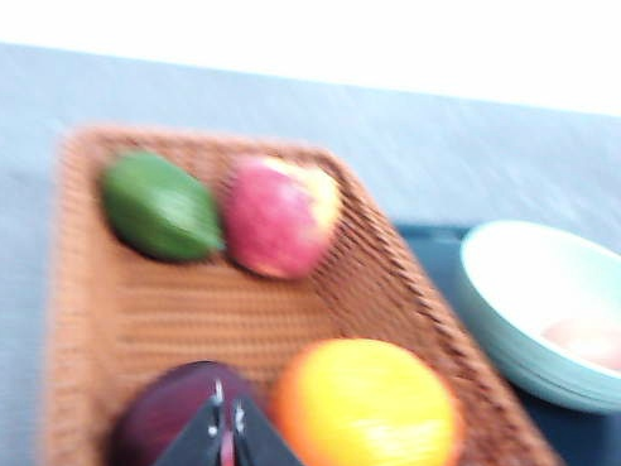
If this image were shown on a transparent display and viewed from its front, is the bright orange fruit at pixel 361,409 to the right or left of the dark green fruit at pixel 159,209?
right

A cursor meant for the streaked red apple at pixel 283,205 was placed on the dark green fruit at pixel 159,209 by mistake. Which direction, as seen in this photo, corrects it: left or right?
right

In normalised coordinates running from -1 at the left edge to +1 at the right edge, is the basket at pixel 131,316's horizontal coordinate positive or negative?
negative

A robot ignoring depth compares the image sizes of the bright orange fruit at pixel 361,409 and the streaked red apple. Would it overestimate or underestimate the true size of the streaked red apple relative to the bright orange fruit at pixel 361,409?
underestimate

